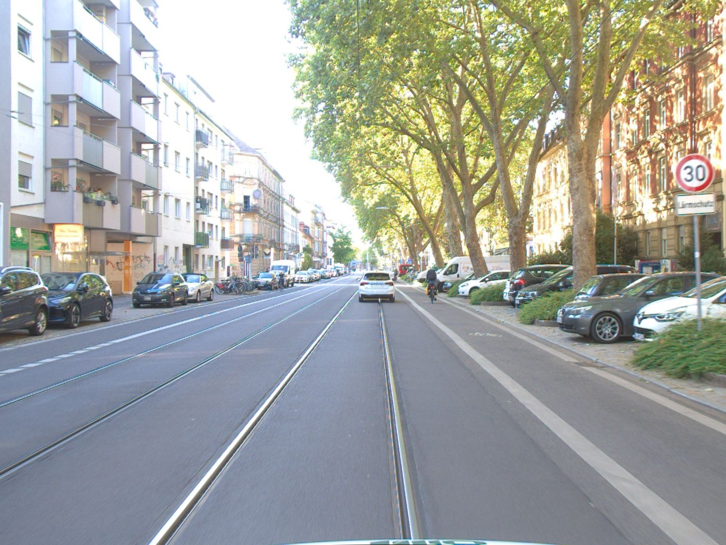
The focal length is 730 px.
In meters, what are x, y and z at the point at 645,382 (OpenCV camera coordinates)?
(4.07, 1.51, 10.44)

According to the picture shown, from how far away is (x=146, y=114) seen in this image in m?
43.4

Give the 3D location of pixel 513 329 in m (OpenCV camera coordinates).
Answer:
(4.00, 1.45, 19.36)

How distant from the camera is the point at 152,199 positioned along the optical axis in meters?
49.7

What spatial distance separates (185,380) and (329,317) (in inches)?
482

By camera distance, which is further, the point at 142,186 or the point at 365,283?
the point at 142,186

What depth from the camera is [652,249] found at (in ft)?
144

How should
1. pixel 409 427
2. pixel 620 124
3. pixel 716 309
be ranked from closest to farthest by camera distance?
1. pixel 409 427
2. pixel 716 309
3. pixel 620 124

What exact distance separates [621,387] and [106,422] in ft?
21.7

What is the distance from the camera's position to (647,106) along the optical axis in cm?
4474

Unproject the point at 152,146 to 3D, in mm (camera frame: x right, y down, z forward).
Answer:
(-14149, -8074, 49765)

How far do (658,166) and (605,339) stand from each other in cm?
3042

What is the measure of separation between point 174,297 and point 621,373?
24.5 meters

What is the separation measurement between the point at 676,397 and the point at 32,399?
782cm

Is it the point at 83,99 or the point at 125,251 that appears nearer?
the point at 83,99

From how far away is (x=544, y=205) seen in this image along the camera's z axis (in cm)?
7312

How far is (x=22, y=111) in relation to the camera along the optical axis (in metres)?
31.7

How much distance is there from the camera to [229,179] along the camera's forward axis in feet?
248

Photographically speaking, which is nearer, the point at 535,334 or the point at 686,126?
the point at 535,334

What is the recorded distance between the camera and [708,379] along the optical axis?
400 inches

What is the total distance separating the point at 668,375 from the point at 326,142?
44.3 meters

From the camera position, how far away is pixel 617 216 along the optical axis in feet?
144

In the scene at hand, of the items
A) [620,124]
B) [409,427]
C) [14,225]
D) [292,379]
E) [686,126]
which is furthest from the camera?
[620,124]
